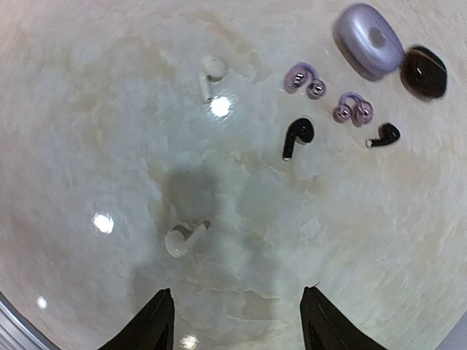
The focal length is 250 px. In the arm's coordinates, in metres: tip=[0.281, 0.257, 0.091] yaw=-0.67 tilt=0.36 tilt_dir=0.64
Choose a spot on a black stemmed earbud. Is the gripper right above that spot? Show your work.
Black stemmed earbud: pixel (300, 129)
Going straight down, the gripper lands at: (225, 238)
Offset right in the image: about 0.054 m
Offset up in the image: about 0.076 m
Image right, in the arm's axes = (cos(yaw), sin(yaw)) = (cos(-0.67), sin(-0.67)) = (0.784, -0.621)
Image up, in the arm's axes = (-sin(yaw), cos(yaw)) = (0.621, 0.784)
Move = offset right * image right + offset up * image up = 0.054 * (0.784, -0.621) + 0.076 * (0.621, 0.784) = (0.090, 0.026) m
New position = tip + move = (0.281, 0.257) + (0.090, 0.026) = (0.371, 0.283) m
Distance to move = sqrt(0.090^2 + 0.026^2) = 0.094 m
Lined up (within 0.02 m)? 0.094 >= 0.02, so no
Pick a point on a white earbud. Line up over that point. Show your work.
White earbud: pixel (214, 65)
Going straight down, the gripper lands at: (225, 238)
Offset right in the image: about -0.004 m
Offset up in the image: about 0.121 m
Image right, in the arm's axes = (cos(yaw), sin(yaw)) = (cos(-0.67), sin(-0.67)) = (0.784, -0.621)
Image up, in the arm's axes = (-sin(yaw), cos(yaw)) = (0.621, 0.784)
Move = offset right * image right + offset up * image up = -0.004 * (0.784, -0.621) + 0.121 * (0.621, 0.784) = (0.072, 0.097) m
New position = tip + move = (0.281, 0.257) + (0.072, 0.097) = (0.353, 0.354) m
Distance to move = sqrt(0.072^2 + 0.097^2) = 0.121 m
Lined up before moving (within 0.02 m)? 0.121 >= 0.02, so no
